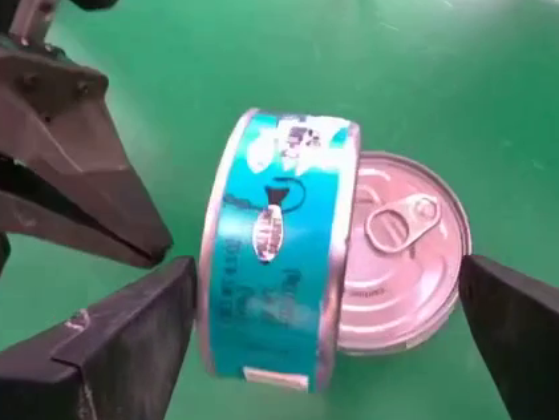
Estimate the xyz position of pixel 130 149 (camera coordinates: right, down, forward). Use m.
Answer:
(-0.097, -0.040, 0.286)

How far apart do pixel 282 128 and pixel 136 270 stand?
16.2cm

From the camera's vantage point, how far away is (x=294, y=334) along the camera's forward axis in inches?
3.94

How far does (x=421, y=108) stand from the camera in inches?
9.30

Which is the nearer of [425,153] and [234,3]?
[425,153]

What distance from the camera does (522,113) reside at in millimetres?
217

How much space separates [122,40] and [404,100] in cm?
22.8

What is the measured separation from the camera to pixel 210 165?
26.1 centimetres

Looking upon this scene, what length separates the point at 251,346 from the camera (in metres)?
0.104

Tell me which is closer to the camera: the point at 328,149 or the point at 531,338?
the point at 531,338

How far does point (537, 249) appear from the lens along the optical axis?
0.614 feet

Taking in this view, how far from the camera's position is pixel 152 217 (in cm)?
15.6

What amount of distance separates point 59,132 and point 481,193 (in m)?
0.183

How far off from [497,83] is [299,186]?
18.2cm

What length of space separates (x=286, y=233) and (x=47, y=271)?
0.705 ft

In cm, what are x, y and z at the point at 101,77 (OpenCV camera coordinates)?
(-7.0, -5.2, 17.2)

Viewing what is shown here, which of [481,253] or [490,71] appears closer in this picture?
[481,253]

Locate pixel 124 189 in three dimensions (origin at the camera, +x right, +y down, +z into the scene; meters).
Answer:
(-0.055, -0.007, 0.155)

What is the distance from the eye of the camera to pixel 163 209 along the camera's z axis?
0.256 meters

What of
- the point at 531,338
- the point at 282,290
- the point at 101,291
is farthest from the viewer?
the point at 101,291

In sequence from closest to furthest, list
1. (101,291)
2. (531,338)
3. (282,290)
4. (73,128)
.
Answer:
(531,338) < (282,290) < (73,128) < (101,291)

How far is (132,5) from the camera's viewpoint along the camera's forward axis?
35.8cm

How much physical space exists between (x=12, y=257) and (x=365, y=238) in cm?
22.4
